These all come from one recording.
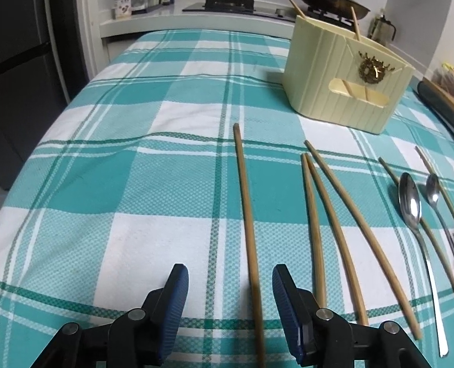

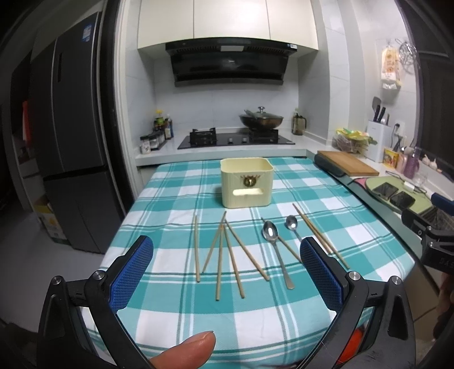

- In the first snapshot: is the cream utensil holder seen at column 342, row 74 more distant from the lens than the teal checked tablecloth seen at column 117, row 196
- yes
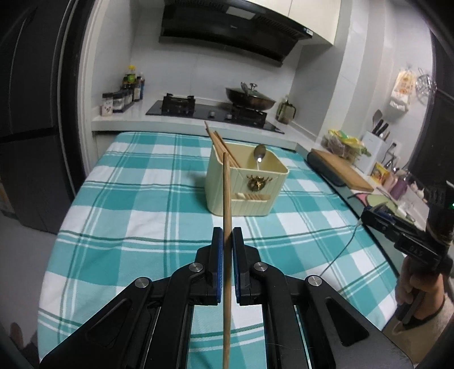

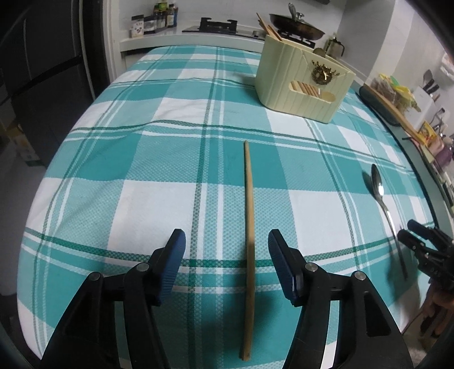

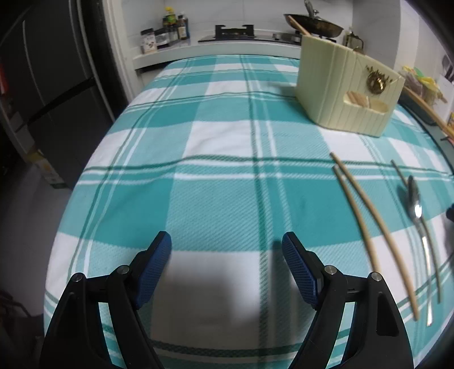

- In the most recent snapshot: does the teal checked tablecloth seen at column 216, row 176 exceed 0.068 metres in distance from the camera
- yes
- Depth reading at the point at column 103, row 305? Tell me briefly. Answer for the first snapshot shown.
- 0.122 metres from the camera.
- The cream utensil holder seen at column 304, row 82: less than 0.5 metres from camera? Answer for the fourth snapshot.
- yes
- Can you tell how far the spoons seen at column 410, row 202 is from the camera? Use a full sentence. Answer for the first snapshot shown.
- The camera is 0.187 metres from the spoons seen at column 410, row 202.
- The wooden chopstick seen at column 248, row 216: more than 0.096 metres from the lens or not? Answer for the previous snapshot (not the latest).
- yes
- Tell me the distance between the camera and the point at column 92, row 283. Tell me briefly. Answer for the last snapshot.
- The depth is 0.061 metres.
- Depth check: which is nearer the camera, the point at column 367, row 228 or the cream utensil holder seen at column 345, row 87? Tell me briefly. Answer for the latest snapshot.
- That would be the point at column 367, row 228.
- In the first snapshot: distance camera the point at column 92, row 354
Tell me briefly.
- About 0.054 metres from the camera.
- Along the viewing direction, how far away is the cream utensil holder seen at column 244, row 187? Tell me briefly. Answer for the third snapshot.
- Somewhere near 0.350 metres.
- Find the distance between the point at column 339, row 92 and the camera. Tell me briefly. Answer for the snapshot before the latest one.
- About 0.228 metres from the camera.
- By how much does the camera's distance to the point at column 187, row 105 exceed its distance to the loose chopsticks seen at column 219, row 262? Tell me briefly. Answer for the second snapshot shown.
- Approximately 0.973 metres.
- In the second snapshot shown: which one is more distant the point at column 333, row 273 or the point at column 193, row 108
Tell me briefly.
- The point at column 193, row 108 is the farther one.
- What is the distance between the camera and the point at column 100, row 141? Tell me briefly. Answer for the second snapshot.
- Looks like 0.793 metres.
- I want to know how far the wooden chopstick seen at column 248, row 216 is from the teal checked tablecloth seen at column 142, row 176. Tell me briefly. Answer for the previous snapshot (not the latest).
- Roughly 0.117 metres.
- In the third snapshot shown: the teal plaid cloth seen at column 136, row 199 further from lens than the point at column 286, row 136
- no
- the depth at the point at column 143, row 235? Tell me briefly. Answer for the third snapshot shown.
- The point at column 143, row 235 sits about 0.294 metres away.
